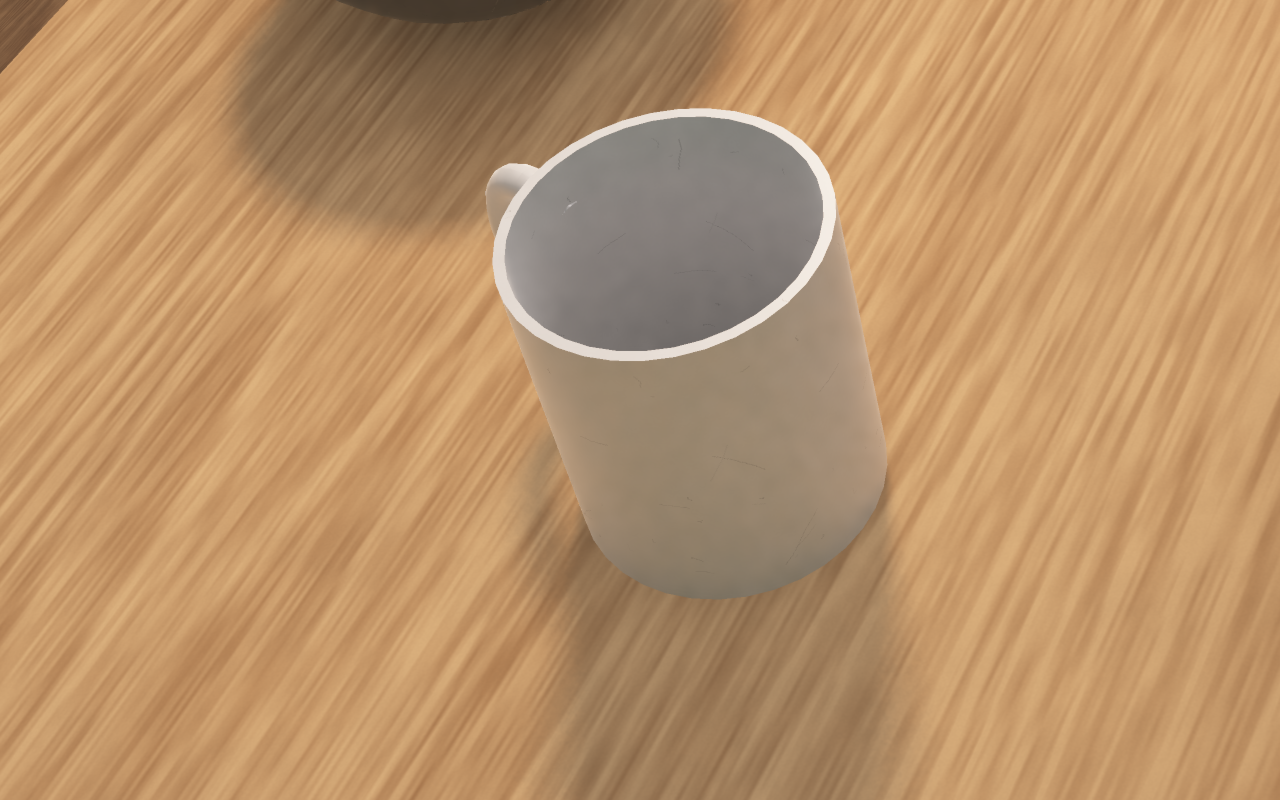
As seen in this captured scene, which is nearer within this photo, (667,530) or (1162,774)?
(1162,774)

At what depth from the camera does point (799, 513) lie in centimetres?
55.9

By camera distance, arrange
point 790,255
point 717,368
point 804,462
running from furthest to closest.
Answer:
point 790,255, point 804,462, point 717,368

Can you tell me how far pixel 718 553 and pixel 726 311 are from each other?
0.081 meters

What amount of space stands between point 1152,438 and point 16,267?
369 mm

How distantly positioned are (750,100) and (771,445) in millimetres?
195

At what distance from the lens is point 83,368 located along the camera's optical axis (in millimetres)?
686

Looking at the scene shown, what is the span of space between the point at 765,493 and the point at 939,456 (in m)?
0.067

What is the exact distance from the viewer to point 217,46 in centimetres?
77.8

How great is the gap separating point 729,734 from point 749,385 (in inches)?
3.61

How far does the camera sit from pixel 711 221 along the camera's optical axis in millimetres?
587

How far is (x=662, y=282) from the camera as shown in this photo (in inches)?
23.72

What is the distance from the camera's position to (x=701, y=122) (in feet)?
1.836

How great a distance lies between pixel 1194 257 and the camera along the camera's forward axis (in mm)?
619

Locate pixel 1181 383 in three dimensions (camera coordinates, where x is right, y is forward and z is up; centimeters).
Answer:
(14.4, 59.2, 0.4)

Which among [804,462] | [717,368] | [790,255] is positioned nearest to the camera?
[717,368]

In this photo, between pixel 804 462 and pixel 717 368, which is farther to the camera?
pixel 804 462

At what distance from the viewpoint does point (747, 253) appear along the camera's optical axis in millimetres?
593

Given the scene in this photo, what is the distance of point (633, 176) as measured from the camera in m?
0.573

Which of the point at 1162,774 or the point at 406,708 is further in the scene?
the point at 406,708

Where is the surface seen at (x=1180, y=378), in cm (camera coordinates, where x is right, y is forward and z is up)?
(14.4, 59.3, 0.6)

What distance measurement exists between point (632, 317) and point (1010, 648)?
138 millimetres

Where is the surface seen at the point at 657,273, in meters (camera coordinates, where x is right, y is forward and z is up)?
(0.005, 0.600, 0.034)
